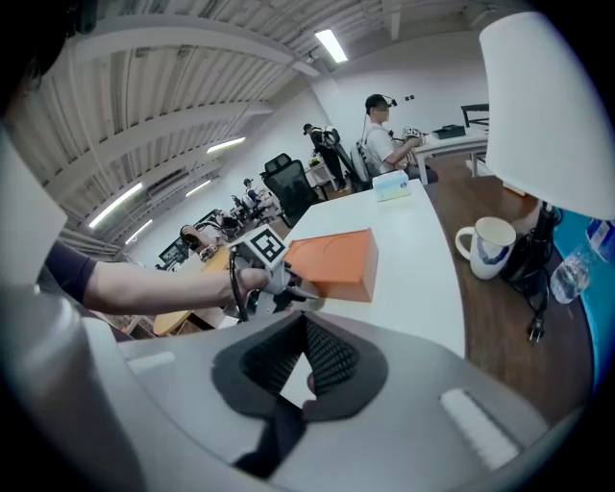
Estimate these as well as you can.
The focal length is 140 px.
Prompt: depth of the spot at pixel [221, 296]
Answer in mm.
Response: 208 millimetres

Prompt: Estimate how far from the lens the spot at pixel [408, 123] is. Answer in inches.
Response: 78.7 inches

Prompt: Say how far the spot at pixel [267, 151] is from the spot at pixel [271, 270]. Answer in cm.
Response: 430.0 centimetres

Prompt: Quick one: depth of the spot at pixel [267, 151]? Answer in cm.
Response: 352.4 centimetres

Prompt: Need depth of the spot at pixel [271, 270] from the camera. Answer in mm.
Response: 220 millimetres

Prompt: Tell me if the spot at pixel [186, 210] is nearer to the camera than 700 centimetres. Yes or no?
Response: yes

